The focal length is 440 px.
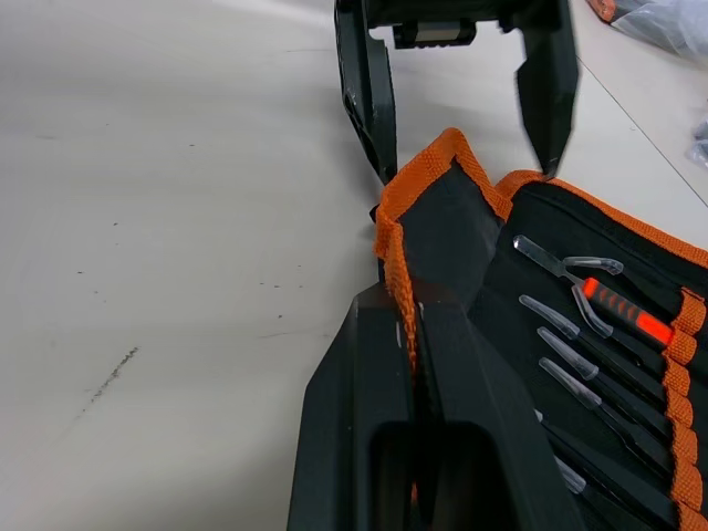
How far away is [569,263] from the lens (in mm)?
180

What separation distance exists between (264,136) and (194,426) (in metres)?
0.119

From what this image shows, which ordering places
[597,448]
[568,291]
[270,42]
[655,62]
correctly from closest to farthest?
[597,448], [568,291], [270,42], [655,62]

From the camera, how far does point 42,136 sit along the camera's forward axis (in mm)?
147

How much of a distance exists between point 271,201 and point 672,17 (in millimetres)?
527

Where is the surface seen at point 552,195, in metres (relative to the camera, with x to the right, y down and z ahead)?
(0.094, -0.031, 0.202)

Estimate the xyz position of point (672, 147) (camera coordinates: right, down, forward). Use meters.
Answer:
(0.248, -0.087, 0.329)

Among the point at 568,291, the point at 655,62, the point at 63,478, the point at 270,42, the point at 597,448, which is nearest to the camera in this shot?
the point at 63,478

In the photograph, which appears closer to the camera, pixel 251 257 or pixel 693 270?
pixel 251 257

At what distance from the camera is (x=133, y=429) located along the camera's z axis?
105mm

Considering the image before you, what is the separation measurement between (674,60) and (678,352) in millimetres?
481

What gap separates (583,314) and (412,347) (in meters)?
0.126

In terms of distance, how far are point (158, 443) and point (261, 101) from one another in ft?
0.482

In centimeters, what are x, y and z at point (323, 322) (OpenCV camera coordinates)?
(-0.9, 2.0, 14.0)

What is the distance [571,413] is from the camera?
140 millimetres

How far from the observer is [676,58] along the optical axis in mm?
496

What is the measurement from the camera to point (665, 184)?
0.949ft

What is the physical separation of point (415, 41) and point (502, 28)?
3.8cm

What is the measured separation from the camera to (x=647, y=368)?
16.0 cm

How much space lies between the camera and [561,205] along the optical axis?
0.651 ft

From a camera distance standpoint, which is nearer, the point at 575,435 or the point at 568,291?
the point at 575,435

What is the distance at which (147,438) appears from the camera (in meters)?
0.105
